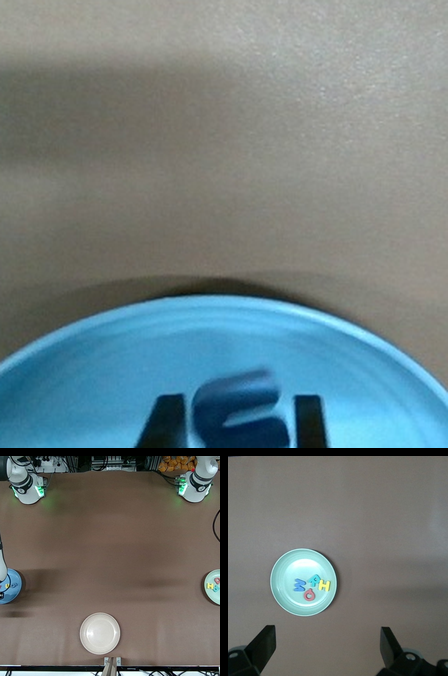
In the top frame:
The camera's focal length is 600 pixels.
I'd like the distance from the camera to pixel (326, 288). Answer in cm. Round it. Maybe 20 centimetres.
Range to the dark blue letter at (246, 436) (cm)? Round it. The depth is 19 centimetres.
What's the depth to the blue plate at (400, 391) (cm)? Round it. About 19 centimetres from the camera.
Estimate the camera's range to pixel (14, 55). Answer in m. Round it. Maybe 0.18 metres.
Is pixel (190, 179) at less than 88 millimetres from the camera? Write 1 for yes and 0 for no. 0
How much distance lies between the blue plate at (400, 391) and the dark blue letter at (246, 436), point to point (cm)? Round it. 5 centimetres or so.
